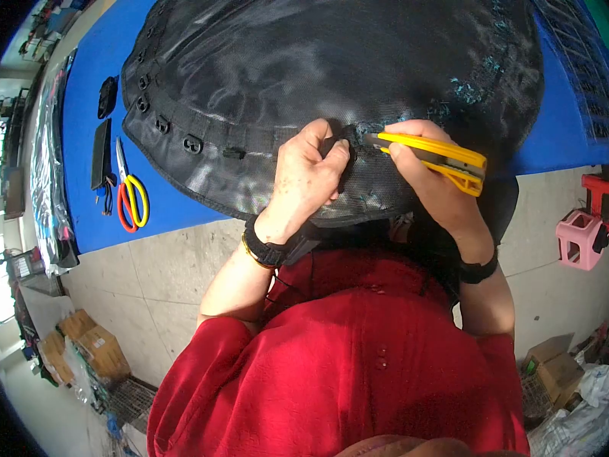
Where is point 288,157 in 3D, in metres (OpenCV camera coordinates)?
(-0.017, -0.075, 0.239)

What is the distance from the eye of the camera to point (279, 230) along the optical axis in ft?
0.858

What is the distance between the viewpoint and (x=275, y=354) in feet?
0.609

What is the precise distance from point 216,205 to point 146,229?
0.628 feet

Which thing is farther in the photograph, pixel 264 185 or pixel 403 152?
pixel 264 185

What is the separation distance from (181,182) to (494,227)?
598mm

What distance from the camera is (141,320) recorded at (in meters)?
1.498

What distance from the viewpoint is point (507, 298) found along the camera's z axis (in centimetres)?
22.2

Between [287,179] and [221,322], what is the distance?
0.217 m

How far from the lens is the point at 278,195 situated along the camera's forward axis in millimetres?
249

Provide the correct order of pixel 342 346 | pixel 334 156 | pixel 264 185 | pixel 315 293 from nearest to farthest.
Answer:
pixel 342 346 → pixel 334 156 → pixel 264 185 → pixel 315 293

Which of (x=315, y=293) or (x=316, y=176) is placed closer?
(x=316, y=176)

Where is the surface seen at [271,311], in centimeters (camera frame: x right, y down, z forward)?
(-5.6, 13.8, 36.9)

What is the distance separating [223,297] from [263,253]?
0.099 metres

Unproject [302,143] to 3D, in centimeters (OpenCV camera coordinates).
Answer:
(-0.3, -9.0, 23.6)

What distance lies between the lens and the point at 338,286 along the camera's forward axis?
1.167 ft

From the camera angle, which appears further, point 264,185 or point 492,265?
point 264,185

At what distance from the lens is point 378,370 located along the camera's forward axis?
17.1 cm

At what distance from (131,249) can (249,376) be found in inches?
68.61

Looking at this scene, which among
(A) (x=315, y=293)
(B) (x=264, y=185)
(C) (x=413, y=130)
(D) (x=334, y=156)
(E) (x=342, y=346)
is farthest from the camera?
(A) (x=315, y=293)

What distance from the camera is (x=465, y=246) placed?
0.224m

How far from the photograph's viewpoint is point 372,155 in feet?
0.930

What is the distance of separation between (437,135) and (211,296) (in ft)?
1.183
